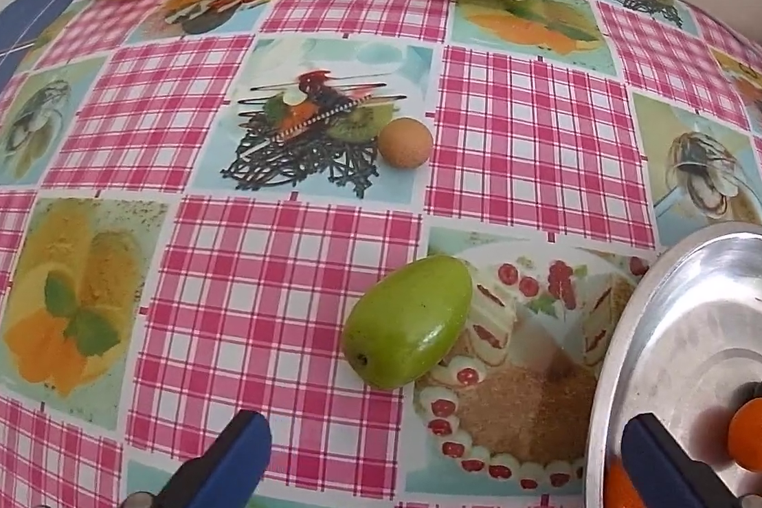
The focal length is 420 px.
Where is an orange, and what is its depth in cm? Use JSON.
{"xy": [761, 430], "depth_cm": 14.7}
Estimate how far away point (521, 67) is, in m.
0.235
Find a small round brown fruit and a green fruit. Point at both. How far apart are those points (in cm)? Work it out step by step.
Small round brown fruit: pixel (406, 141), depth ≈ 18.4 cm
Green fruit: pixel (409, 319), depth ≈ 14.3 cm
Gap across the image ≈ 7.8 cm
Depth gap = 18.4 - 14.3 = 4.1 cm
Distance = sqrt(gap across the image^2 + depth gap^2) = sqrt(7.8^2 + 4.1^2) = 8.8 cm
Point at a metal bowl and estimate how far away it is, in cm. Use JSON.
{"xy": [734, 306], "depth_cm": 19.7}
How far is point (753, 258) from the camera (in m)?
0.186
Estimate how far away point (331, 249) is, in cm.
18.2
